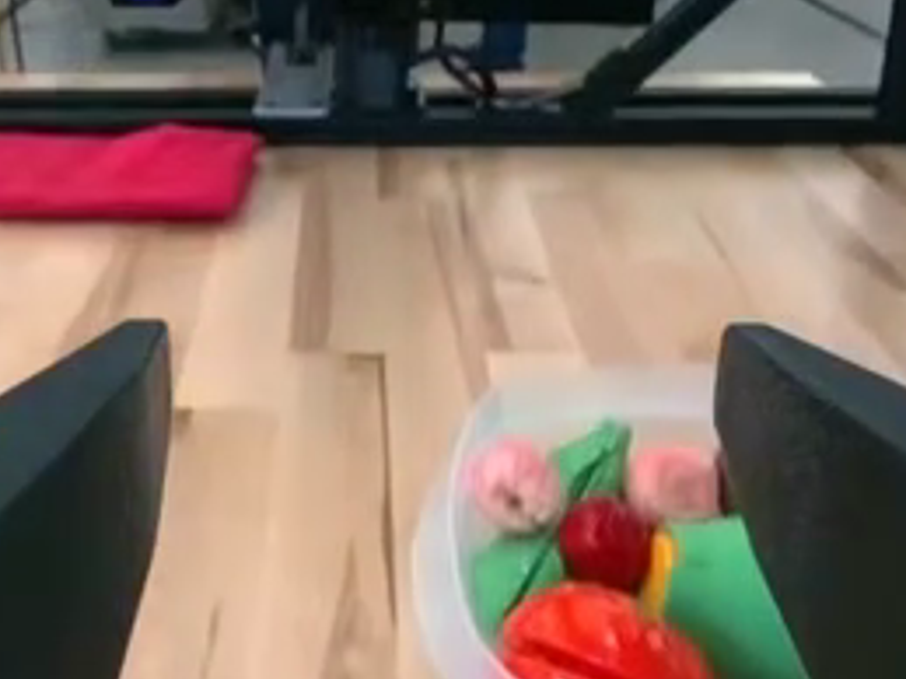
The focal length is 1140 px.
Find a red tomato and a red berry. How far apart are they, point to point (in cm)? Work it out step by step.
Red tomato: at (596, 656), depth ≈ 27.6 cm
Red berry: at (603, 530), depth ≈ 33.2 cm
Offset across the image ≈ 2.0 cm
Depth offset = 33.2 - 27.6 = 5.6 cm
Distance = √(offset across the image² + depth offset²) = √(2.0² + 5.6²) = 5.9 cm
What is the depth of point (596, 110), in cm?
85.3
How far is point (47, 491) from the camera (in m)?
0.073
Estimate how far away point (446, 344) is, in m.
0.554
